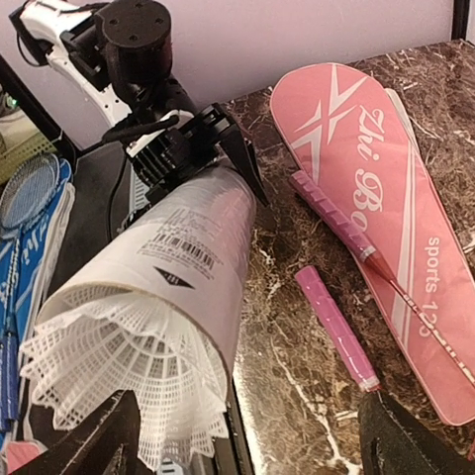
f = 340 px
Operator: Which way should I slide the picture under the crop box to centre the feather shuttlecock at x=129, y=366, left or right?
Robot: right
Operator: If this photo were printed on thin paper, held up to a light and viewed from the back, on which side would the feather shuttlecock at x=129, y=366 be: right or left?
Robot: right
